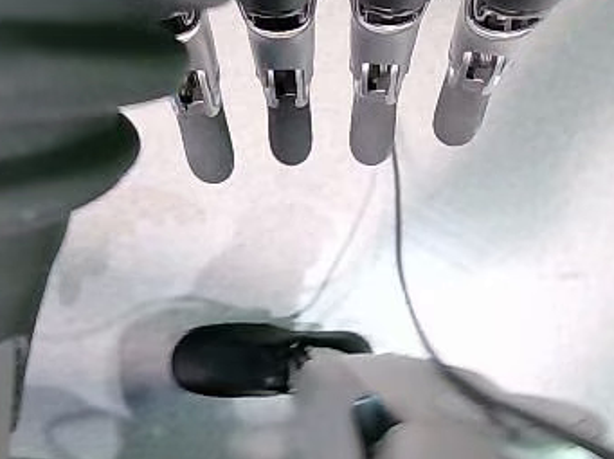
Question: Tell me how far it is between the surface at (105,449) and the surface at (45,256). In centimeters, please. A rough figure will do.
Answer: Roughly 55 cm in a straight line.

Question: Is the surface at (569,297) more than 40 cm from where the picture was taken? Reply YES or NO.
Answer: YES

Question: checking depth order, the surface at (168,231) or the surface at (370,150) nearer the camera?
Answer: The surface at (370,150), it seems.

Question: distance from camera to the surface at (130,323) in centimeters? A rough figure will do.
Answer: Estimated at 55 cm.

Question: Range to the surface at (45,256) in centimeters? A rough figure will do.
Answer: About 6 cm from the camera.

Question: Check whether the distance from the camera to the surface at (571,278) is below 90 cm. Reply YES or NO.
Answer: YES

